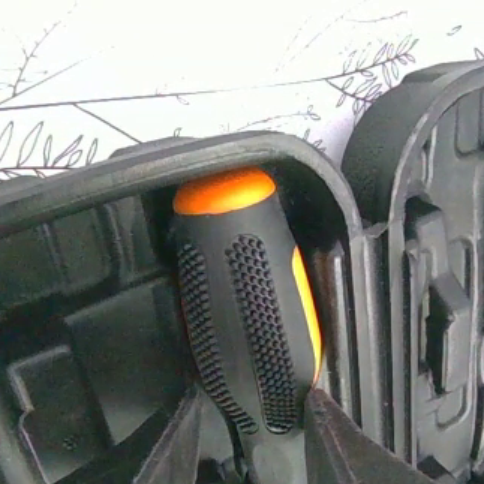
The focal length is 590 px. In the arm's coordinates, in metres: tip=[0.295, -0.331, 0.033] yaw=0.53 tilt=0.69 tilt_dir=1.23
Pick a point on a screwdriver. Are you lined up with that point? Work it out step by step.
Screwdriver: pixel (244, 282)
Where the gripper would land if lowered vertically: (248, 401)
Offset right in the image ≈ -0.003 m
Offset up in the image ≈ 0.034 m
Image right, in the arm's axes = (cos(yaw), sin(yaw)) = (cos(0.53), sin(0.53)) = (0.863, 0.506)
Image up, in the arm's axes = (-sin(yaw), cos(yaw)) = (-0.506, 0.863)
Move = offset right × image right + offset up × image up = -0.003 × (0.863, 0.506) + 0.034 × (-0.506, 0.863) = (-0.020, 0.028) m
New position = tip + move = (0.295, -0.331) + (-0.020, 0.028) = (0.275, -0.303) m
Length of the move = √((-0.020)² + 0.028²) = 0.034 m
Lined up (within 0.02 m)? 0.034 ≥ 0.02, so no
